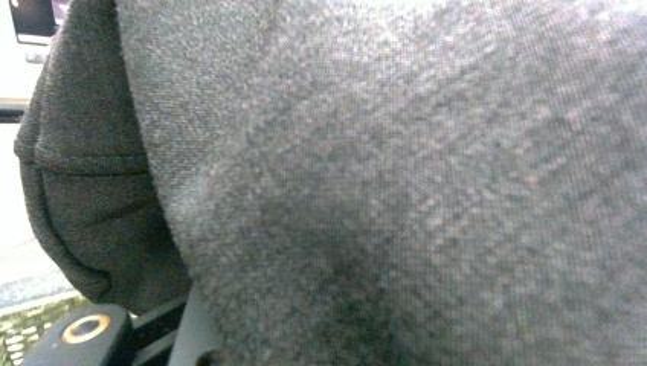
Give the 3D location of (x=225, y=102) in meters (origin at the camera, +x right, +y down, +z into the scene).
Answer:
(-0.019, -0.015, 0.063)

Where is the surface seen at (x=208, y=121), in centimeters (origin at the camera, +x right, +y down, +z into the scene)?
(-2.2, -1.2, 6.3)

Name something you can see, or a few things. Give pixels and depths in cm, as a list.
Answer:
- garment (397, 183): 5.1 cm

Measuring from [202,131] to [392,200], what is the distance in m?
0.04

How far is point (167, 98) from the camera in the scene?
0.07 meters

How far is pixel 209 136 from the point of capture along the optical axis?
63 mm

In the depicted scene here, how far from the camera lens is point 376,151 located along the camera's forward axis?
5.2 cm

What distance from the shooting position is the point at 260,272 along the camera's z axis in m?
0.06

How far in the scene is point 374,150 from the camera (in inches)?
2.06

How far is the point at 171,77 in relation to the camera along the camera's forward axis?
64 millimetres

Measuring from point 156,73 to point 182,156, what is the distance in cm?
1.7

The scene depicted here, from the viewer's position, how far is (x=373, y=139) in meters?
0.05

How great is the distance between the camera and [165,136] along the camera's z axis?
0.07m

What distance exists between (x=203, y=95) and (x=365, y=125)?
1.27 inches
